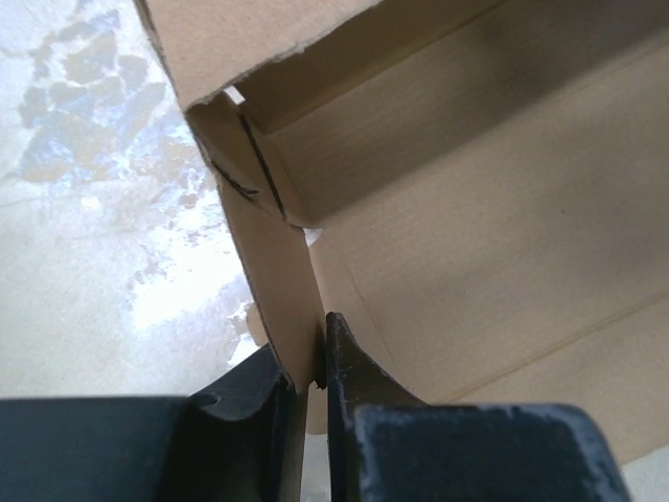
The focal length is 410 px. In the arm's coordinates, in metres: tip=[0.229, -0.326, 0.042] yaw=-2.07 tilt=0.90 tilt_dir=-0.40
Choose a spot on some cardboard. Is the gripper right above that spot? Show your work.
Cardboard: at (473, 149)
Spot straight below the gripper: (325, 317)
Gap right in the picture ≈ 0.061 m
Gap up in the picture ≈ 0.071 m
Picture right, in the arm's axes = (cos(yaw), sin(yaw)) = (cos(-2.07), sin(-2.07)) = (-0.479, -0.878)
Picture up, in the arm's axes = (-sin(yaw), cos(yaw)) = (0.878, -0.479)
Move = gap right × picture right + gap up × picture up = 0.061 × (-0.479, -0.878) + 0.071 × (0.878, -0.479) = (0.033, -0.088) m
Goal = tip + move = (0.229, -0.326) + (0.033, -0.088) = (0.262, -0.414) m
Distance to move = √(0.033² + (-0.088)²) = 0.094 m
Lined up (within 0.02 m)? 0.094 ≥ 0.02, so no
